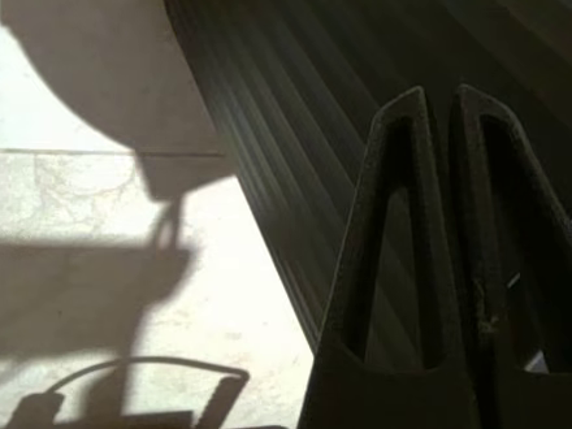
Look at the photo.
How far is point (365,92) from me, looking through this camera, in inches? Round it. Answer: ~9 in
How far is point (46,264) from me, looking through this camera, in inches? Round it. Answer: ~18 in
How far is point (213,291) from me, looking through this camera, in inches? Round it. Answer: ~21 in
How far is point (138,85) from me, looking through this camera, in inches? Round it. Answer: ~16 in
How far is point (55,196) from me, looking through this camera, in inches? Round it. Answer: ~17 in
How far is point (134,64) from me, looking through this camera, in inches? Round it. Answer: ~16 in
